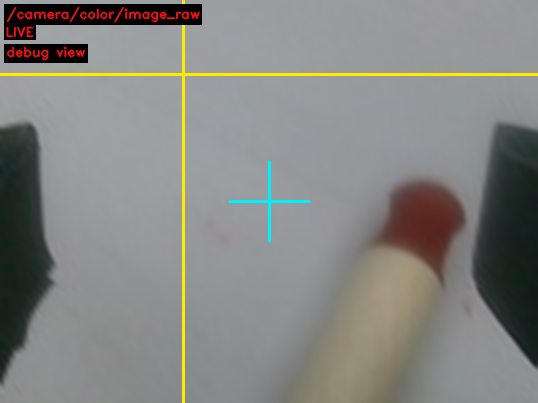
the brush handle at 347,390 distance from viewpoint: 17.7 centimeters.
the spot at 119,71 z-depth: 25.2 centimeters.
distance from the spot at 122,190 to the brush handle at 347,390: 8.9 centimeters.
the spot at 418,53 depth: 28.0 centimeters.
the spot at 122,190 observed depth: 22.2 centimeters.
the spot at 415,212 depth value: 21.4 centimeters.
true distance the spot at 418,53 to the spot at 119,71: 11.1 centimeters.
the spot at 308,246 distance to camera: 22.1 centimeters.
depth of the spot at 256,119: 24.8 centimeters.
